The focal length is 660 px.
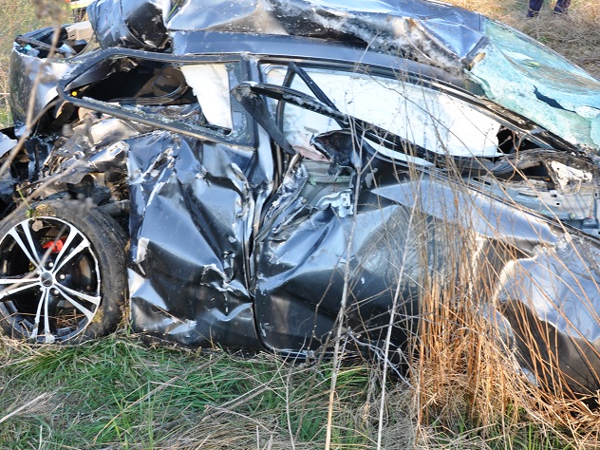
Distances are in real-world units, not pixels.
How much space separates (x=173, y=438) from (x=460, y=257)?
4.29 feet

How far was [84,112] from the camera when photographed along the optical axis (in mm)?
3681

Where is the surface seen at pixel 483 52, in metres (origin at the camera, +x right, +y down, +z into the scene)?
(0.87, -0.81, 3.07)

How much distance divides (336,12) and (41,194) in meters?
1.75

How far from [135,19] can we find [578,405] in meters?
2.79

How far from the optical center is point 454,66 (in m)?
2.96

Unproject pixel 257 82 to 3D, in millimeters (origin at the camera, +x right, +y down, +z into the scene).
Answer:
(-190, -645, 2983)

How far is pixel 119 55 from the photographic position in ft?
10.9

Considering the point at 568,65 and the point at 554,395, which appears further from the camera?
the point at 568,65

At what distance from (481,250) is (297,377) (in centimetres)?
98

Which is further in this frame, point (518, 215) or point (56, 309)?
point (56, 309)

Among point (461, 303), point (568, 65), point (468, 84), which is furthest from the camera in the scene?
point (568, 65)

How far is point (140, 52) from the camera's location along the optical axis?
3.23 m

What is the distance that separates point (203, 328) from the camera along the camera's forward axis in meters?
2.95

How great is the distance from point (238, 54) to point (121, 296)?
1.25 metres

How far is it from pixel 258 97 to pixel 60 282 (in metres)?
1.29

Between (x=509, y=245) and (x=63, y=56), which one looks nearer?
(x=509, y=245)

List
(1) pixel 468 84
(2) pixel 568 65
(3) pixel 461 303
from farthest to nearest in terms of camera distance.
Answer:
(2) pixel 568 65
(1) pixel 468 84
(3) pixel 461 303

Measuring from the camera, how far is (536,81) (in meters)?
3.05

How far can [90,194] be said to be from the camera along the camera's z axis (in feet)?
11.1

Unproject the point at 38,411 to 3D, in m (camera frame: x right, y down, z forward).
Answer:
(-1.08, 0.77, 2.82)

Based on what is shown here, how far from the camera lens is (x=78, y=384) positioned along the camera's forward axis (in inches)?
117

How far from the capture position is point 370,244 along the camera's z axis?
8.60 ft
